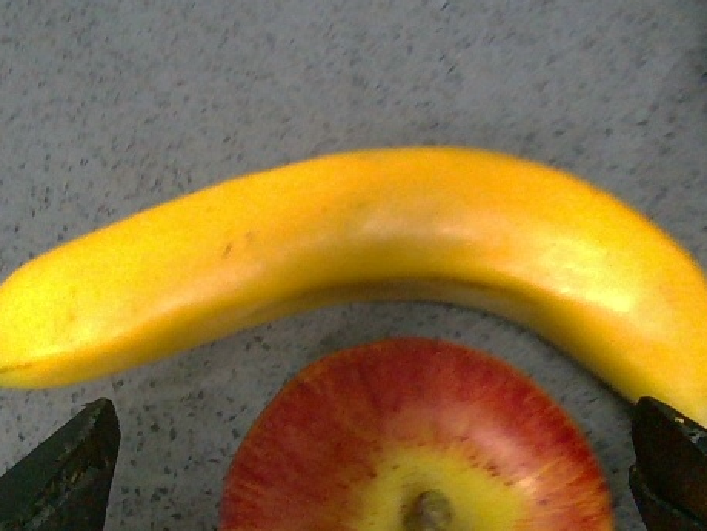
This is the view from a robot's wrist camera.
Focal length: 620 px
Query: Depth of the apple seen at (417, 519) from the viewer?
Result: 3.6 in.
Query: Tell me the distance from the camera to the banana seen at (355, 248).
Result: 5.5 in.
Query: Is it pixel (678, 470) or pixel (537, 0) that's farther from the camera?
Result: Pixel (537, 0).
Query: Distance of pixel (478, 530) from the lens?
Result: 3.6 in.
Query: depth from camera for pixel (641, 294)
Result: 5.4 in.
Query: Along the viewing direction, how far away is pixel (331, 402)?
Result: 3.9 in.
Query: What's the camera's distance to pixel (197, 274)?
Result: 5.4 in.
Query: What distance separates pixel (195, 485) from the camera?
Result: 5.9 in.
